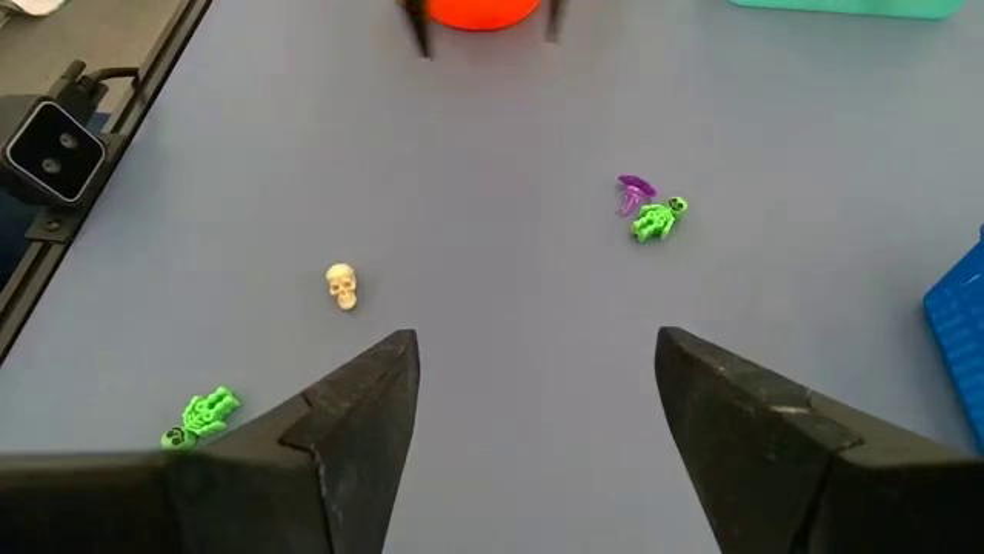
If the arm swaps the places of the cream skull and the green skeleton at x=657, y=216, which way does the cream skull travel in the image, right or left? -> right
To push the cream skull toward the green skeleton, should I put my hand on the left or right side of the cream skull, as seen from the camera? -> left
